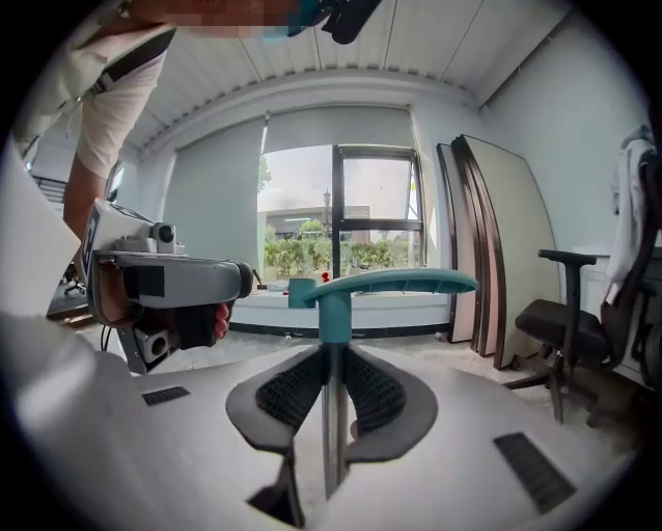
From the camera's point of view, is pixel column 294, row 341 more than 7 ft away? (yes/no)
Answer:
no
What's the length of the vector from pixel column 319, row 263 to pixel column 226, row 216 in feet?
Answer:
4.2
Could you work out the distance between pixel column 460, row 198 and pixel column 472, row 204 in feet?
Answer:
0.5
